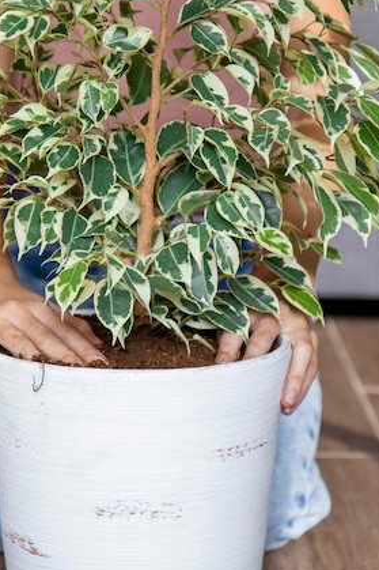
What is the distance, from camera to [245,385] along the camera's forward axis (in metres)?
1.01

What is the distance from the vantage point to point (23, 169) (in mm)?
997

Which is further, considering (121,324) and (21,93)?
(21,93)

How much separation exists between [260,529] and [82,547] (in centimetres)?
18

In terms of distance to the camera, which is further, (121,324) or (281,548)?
(281,548)

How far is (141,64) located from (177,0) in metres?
0.38

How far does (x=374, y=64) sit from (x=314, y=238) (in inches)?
7.2

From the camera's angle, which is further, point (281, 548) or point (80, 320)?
point (281, 548)

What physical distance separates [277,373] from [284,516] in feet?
1.47

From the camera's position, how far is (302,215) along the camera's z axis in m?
1.28

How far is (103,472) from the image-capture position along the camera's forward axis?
100 centimetres

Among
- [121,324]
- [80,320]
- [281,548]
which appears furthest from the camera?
[281,548]

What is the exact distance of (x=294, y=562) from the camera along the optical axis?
56.3 inches

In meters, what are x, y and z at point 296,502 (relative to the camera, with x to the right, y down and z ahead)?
(0.13, 0.26, 1.46)

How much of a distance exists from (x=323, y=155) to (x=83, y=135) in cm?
22

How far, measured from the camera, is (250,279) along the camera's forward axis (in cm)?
105

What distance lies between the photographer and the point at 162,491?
1004 mm

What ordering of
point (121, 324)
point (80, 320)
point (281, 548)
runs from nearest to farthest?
point (121, 324) < point (80, 320) < point (281, 548)

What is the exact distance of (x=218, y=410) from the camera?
996 millimetres

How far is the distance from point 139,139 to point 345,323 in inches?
57.4

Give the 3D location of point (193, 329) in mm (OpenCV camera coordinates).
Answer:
(4, 41, 1116)

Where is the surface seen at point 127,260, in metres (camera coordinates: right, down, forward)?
(-0.06, -0.02, 1.08)

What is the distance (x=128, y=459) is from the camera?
0.99m
